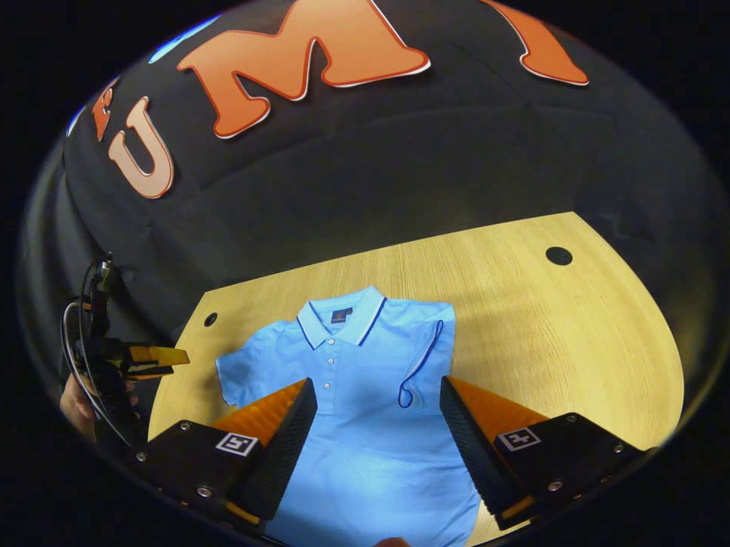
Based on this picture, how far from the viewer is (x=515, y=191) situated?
368 millimetres

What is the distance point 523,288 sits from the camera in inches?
12.35

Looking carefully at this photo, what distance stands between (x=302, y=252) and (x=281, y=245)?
49 mm

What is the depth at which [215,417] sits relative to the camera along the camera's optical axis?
302 mm

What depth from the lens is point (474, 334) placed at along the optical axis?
11.52 inches

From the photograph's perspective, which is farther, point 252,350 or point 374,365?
point 252,350

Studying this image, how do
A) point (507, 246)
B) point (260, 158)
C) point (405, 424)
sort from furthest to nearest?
point (507, 246) → point (260, 158) → point (405, 424)

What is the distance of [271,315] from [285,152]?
1.143 feet

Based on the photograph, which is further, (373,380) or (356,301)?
(356,301)

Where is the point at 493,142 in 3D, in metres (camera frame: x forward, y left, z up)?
(0.296, -0.201, 0.239)

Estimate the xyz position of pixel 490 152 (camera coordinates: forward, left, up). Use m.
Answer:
(0.312, -0.200, 0.225)

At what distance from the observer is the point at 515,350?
0.252 metres

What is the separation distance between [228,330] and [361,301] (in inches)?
12.82

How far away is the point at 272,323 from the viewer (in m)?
0.444

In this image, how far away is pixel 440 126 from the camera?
28.8 cm

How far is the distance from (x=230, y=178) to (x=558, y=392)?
61.7 centimetres

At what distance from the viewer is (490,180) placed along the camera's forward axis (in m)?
0.357

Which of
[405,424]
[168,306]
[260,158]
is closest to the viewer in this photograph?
[405,424]

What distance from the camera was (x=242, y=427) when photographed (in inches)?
3.11

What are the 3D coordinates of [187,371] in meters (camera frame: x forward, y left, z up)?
(0.411, 0.416, -0.254)

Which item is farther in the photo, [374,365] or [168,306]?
[168,306]

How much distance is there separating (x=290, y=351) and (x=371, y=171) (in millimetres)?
355

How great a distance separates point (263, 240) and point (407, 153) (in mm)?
351
